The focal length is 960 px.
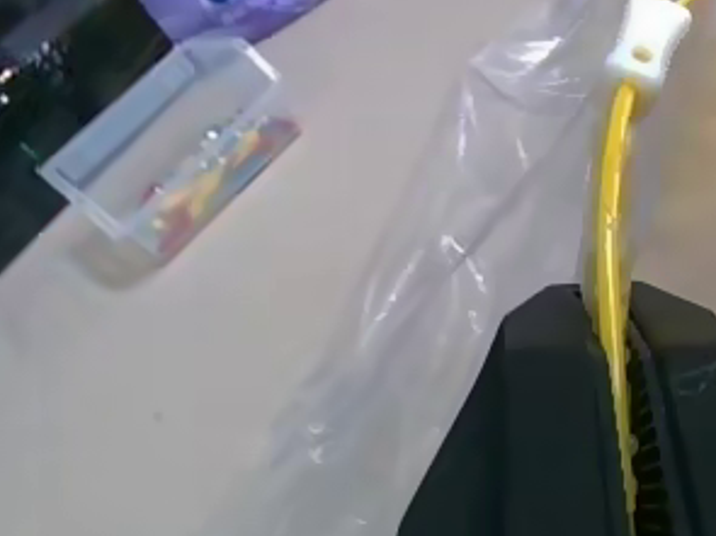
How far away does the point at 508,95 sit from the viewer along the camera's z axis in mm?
292

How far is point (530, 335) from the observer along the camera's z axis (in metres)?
0.08

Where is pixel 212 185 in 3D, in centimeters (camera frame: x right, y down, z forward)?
(-6.3, -3.7, 44.1)

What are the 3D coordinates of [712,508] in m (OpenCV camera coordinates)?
(0.024, 0.016, 0.062)

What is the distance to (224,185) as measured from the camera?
43.7 centimetres

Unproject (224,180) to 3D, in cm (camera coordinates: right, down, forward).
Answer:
(-5.8, -3.9, 43.9)

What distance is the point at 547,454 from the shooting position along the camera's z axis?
0.221 ft

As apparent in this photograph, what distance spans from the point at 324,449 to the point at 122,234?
247 millimetres

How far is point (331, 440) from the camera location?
0.23m

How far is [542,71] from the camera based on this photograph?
289mm

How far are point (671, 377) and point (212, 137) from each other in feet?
1.44

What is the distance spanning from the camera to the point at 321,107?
445 millimetres

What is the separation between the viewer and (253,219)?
15.47 inches

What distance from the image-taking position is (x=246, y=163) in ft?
1.44
